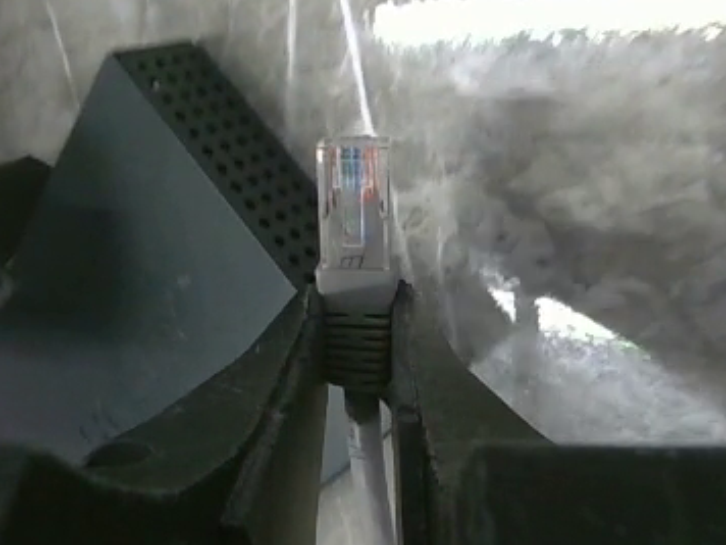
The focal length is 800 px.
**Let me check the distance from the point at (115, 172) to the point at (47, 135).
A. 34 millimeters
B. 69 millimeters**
B.

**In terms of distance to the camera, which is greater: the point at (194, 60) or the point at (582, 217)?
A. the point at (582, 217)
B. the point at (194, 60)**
B.

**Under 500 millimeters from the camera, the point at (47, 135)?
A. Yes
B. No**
A.

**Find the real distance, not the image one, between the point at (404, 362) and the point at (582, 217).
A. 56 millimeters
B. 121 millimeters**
A.

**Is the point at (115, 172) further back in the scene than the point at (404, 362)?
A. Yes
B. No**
A.

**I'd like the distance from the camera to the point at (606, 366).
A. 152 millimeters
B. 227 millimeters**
A.

